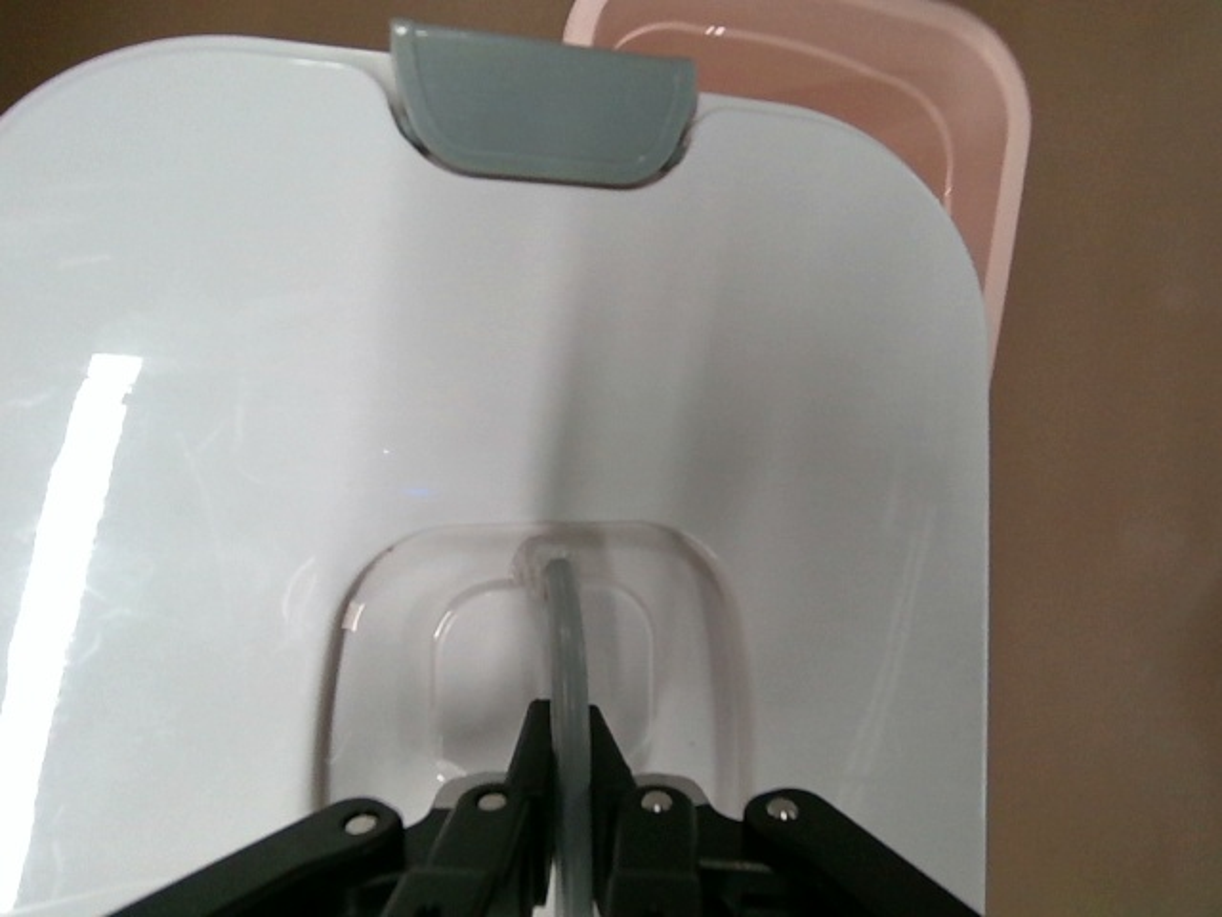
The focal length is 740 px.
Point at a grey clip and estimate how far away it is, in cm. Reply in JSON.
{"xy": [545, 106], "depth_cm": 16.4}
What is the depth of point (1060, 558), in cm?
52.8
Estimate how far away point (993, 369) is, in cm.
51.6
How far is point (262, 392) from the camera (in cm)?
16.1
